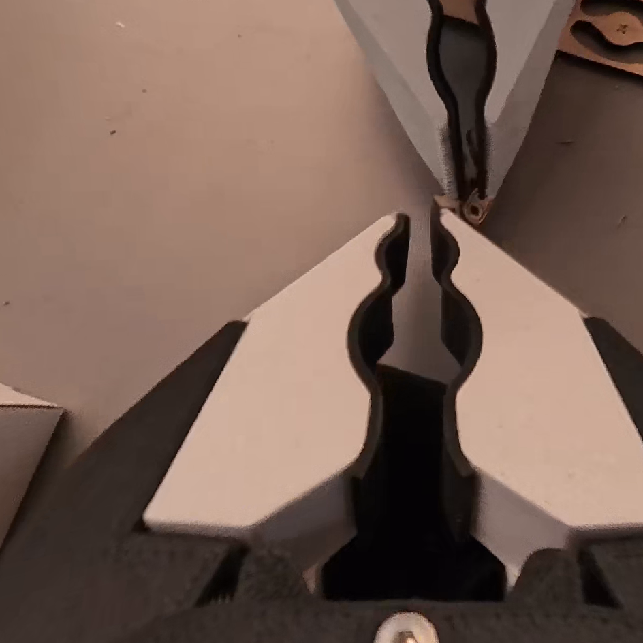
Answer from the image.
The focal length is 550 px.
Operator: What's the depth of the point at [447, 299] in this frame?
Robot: approx. 10.1cm
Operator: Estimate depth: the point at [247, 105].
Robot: approx. 19.4cm
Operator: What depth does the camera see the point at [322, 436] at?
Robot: approx. 7.8cm
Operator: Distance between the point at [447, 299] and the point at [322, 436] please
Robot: approx. 3.8cm
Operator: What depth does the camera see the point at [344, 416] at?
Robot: approx. 8.1cm
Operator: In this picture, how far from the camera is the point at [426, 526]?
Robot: approx. 15.4cm
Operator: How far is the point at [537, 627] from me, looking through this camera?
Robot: approx. 5.2cm
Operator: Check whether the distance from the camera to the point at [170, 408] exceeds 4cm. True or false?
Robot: true
